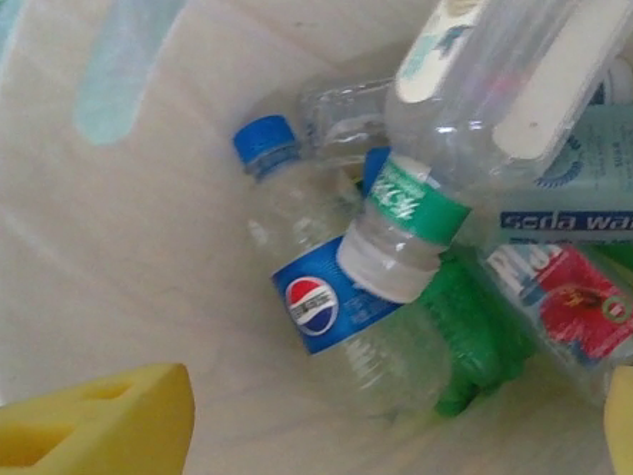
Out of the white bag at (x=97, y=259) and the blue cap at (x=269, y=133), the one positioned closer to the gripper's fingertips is the white bag.
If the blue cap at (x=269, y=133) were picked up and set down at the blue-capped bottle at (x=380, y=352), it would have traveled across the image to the right.
